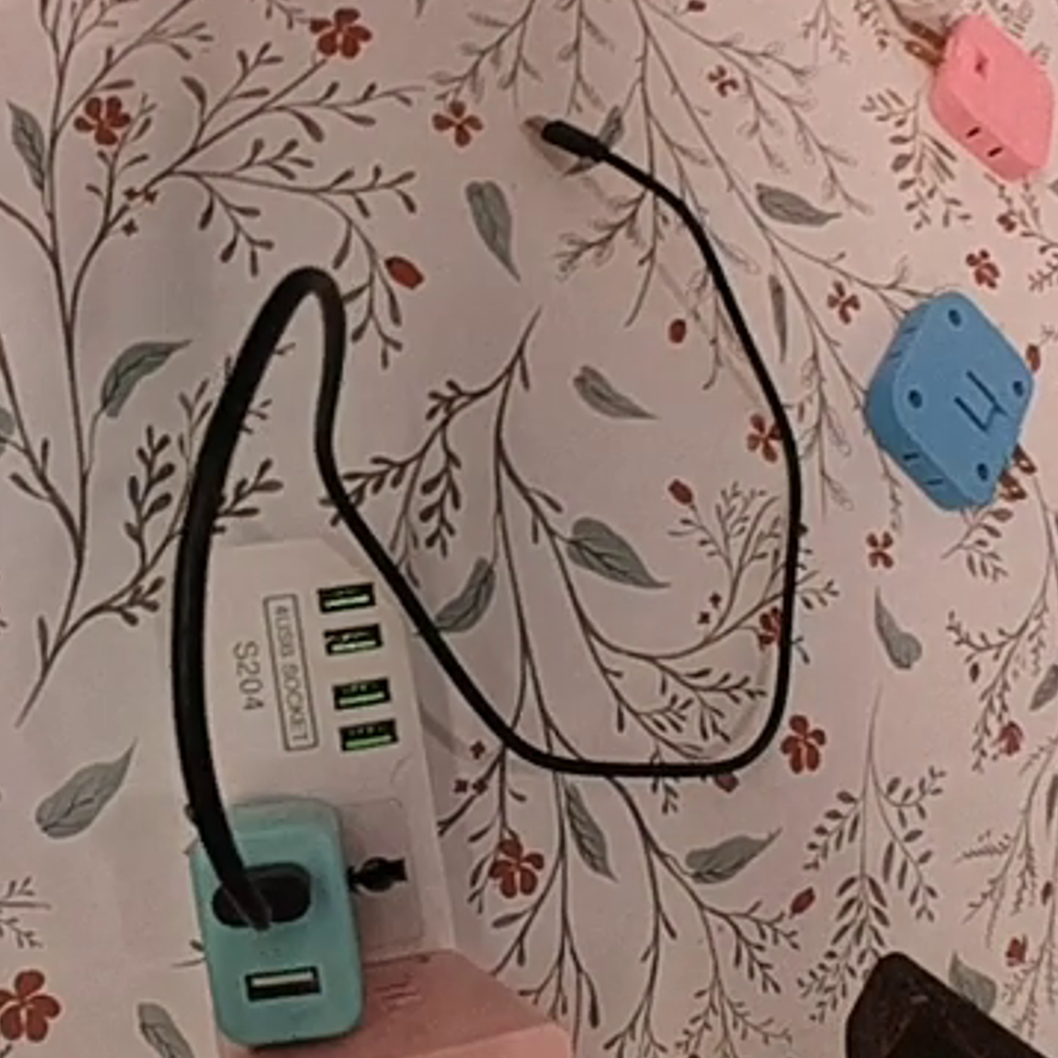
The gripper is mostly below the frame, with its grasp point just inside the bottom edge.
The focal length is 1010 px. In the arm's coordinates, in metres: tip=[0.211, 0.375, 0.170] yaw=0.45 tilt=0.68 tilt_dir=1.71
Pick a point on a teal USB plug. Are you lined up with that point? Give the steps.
Teal USB plug: at (288, 982)
Where the gripper would land if it went straight down: (316, 916)
Error right in the image ≈ -0.005 m
Error up in the image ≈ -0.012 m
Image right, in the arm's axes = (cos(yaw), sin(yaw)) = (cos(0.45), sin(0.45)) = (0.900, 0.435)
Image up, in the arm's axes = (-sin(yaw), cos(yaw)) = (-0.435, 0.900)
Move = error right × image right + error up × image up = -0.005 × (0.900, 0.435) + (-0.012) × (-0.435, 0.900) = (0.001, -0.013) m
New position = tip + move = (0.211, 0.375) + (0.001, -0.013) = (0.212, 0.362) m
Distance to move = √(0.001² + (-0.013)²) = 0.013 m
Lined up (within 0.02 m)? 0.013 < 0.02, so yes
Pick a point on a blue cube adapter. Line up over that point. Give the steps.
Blue cube adapter: at (950, 391)
Where the gripper would land if it went straight down: (316, 916)
Error right in the image ≈ 0.216 m
Error up in the image ≈ 0.131 m
Image right, in the arm's axes = (cos(yaw), sin(yaw)) = (cos(0.45), sin(0.45)) = (0.900, 0.435)
Image up, in the arm's axes = (-sin(yaw), cos(yaw)) = (-0.435, 0.900)
Move = error right × image right + error up × image up = 0.216 × (0.900, 0.435) + 0.131 × (-0.435, 0.900) = (0.137, 0.212) m
New position = tip + move = (0.211, 0.375) + (0.137, 0.212) = (0.348, 0.587) m
Distance to move = √(0.137² + 0.212²) = 0.252 m
Lined up already (within 0.02 m)? 0.252 ≥ 0.02, so no
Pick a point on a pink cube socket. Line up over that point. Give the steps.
Pink cube socket: at (988, 96)
Where the gripper would land if it went straight down: (316, 916)
Error right in the image ≈ 0.272 m
Error up in the image ≈ 0.260 m
Image right, in the arm's axes = (cos(yaw), sin(yaw)) = (cos(0.45), sin(0.45)) = (0.900, 0.435)
Image up, in the arm's axes = (-sin(yaw), cos(yaw)) = (-0.435, 0.900)
Move = error right × image right + error up × image up = 0.272 × (0.900, 0.435) + 0.260 × (-0.435, 0.900) = (0.132, 0.352) m
New position = tip + move = (0.211, 0.375) + (0.132, 0.352) = (0.343, 0.727) m
Distance to move = √(0.132² + 0.352²) = 0.376 m
Lined up already (within 0.02 m)? 0.376 ≥ 0.02, so no
